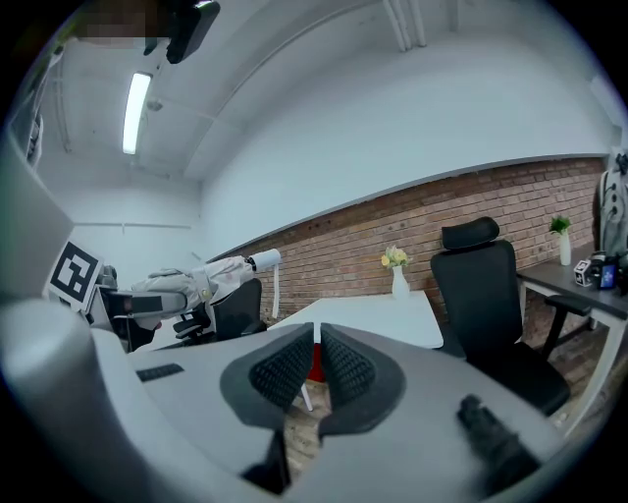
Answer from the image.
Please identify which of the spot at (x=198, y=160) and the spot at (x=317, y=296) is nearest the camera. the spot at (x=317, y=296)
Along the viewing direction, how far away is the spot at (x=305, y=136) (m)? A rough figure will do. 1.1 m
farther from camera: the spot at (x=192, y=200) or the spot at (x=281, y=312)? the spot at (x=192, y=200)
The spot at (x=239, y=241): less than 1 m from camera? no
How far is the spot at (x=392, y=151) from where the picture was taken (m)? A rough figure will do. 0.8 m
Straight-line distance, the spot at (x=192, y=200) to the spot at (x=281, y=312) (m)? A rough figure will do. 3.0 m
